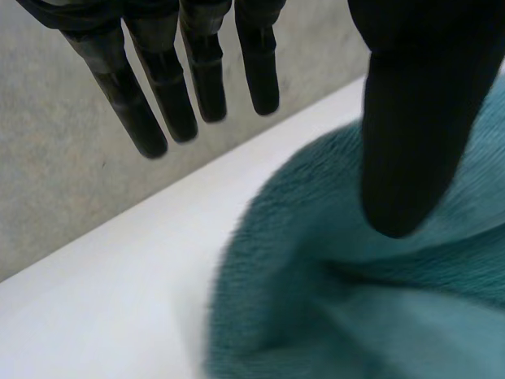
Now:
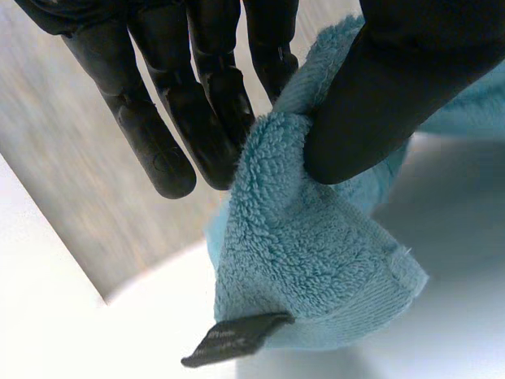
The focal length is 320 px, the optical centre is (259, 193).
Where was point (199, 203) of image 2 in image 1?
[53, 211]
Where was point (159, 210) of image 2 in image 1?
[6, 220]
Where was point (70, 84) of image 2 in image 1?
out of view
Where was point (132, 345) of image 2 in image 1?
out of view
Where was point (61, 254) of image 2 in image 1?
out of view
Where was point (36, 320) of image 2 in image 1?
out of view
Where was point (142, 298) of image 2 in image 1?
out of view
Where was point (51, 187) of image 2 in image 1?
out of view
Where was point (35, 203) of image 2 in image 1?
out of view
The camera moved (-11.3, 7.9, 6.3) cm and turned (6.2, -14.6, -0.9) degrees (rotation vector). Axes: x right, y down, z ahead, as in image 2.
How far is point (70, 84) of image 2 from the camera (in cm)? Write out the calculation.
In image 1: out of view, so can't triangulate
Depth by eye: about 52.8 cm
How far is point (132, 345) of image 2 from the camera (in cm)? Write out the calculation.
In image 1: out of view, so can't triangulate
Depth by eye: about 37.9 cm
